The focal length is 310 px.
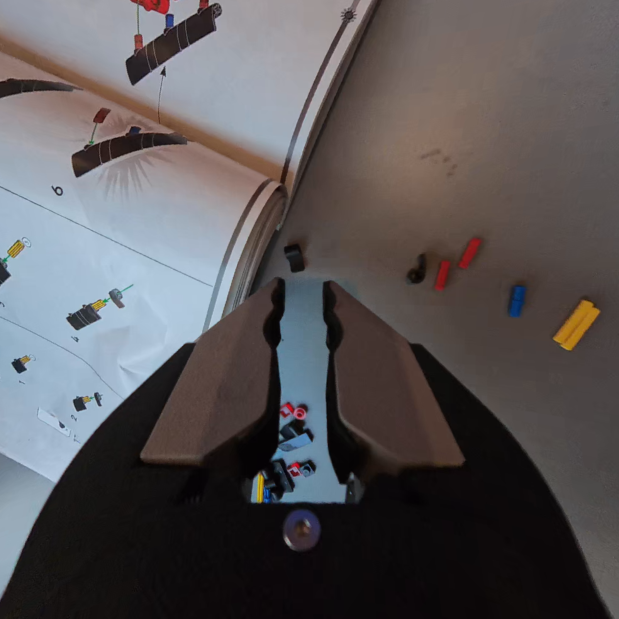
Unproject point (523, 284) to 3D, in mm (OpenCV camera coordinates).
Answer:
(108, -13, 159)

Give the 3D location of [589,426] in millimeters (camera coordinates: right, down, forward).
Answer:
(150, 63, 168)

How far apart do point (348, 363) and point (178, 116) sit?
14.2 centimetres

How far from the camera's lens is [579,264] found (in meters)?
0.153

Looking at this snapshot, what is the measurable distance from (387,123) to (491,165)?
53 millimetres

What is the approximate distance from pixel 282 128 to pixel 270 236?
0.161 ft

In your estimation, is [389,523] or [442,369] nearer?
[389,523]

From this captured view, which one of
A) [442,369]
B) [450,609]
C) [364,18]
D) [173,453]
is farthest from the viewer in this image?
[364,18]

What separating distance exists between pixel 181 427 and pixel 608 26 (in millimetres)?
219

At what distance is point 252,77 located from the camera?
0.447ft

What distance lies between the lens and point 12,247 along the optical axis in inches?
5.68

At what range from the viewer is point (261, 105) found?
0.138 metres

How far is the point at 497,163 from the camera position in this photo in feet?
0.491

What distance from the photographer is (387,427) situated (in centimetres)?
7.0

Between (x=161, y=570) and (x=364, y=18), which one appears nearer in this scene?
(x=161, y=570)

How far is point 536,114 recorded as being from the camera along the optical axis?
0.143 metres

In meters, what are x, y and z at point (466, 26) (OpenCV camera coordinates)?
(0.069, -0.125, 0.140)

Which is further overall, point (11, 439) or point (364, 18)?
point (11, 439)

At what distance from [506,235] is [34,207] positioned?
21.6 centimetres

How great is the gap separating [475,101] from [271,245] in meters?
0.119

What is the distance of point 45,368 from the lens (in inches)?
7.87

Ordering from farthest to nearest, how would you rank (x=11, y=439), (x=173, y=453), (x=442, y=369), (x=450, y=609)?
(x=11, y=439) > (x=442, y=369) > (x=173, y=453) > (x=450, y=609)

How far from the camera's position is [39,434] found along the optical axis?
0.232 meters
